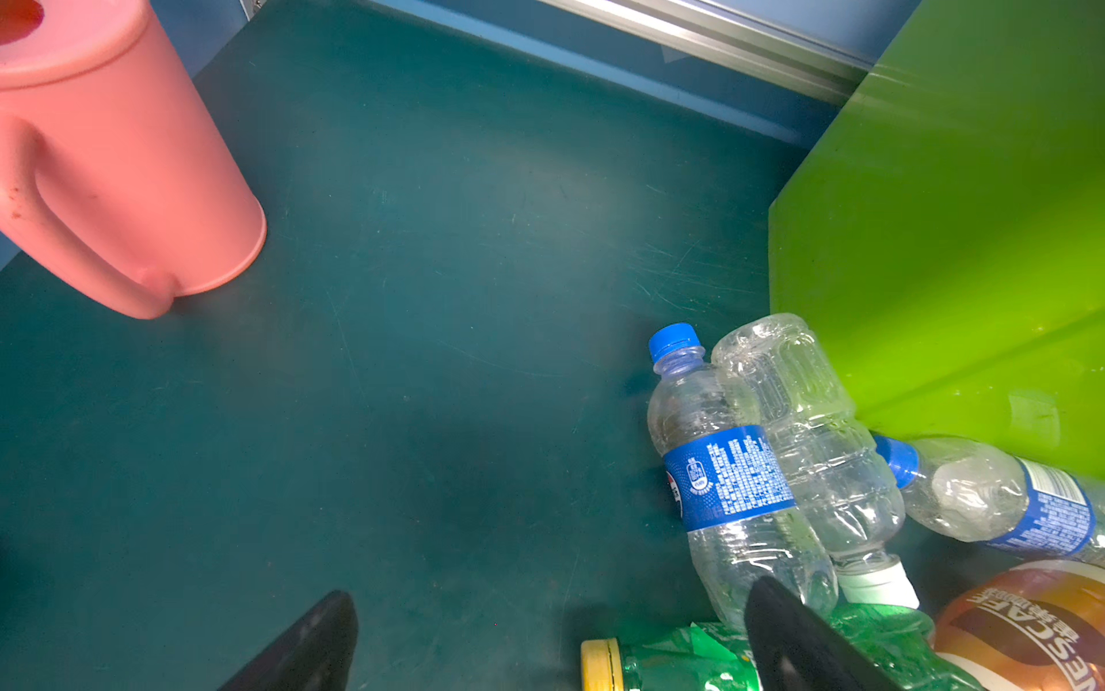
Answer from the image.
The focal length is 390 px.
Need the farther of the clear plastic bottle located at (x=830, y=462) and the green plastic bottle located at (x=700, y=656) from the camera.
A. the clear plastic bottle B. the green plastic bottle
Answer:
A
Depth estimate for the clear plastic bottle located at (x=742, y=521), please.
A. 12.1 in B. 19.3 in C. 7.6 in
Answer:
C
